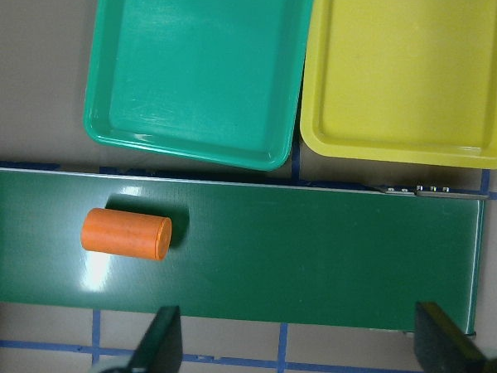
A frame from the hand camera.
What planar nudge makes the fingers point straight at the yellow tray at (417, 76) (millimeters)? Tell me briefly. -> 170 mm to the right and 141 mm up.
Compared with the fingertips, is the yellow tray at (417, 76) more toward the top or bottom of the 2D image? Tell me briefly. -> The yellow tray at (417, 76) is nearer the top of the 2D image than the fingertips.
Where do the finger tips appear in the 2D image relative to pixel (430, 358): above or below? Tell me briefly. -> The finger tips appear above pixel (430, 358) in the 2D image.
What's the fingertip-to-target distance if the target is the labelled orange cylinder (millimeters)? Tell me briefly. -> About 297 mm straight-line.
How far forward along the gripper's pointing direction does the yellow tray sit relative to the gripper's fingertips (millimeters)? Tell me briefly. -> Approx. 327 mm.
